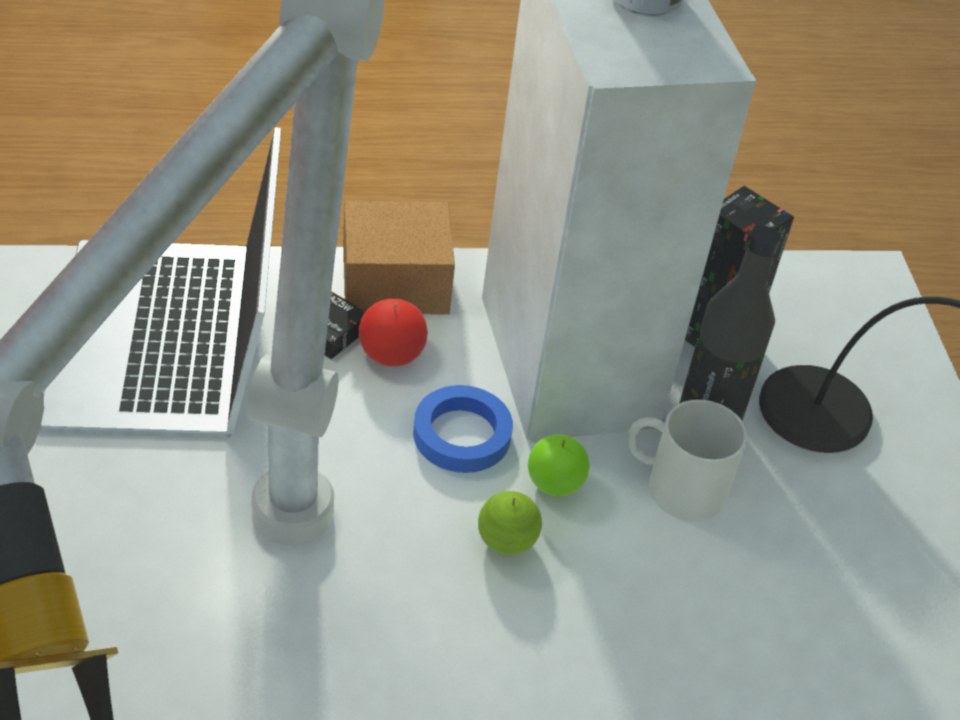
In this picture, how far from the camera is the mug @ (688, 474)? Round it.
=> 155 cm
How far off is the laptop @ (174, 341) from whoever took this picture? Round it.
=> 170 cm
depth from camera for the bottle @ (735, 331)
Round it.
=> 154 cm
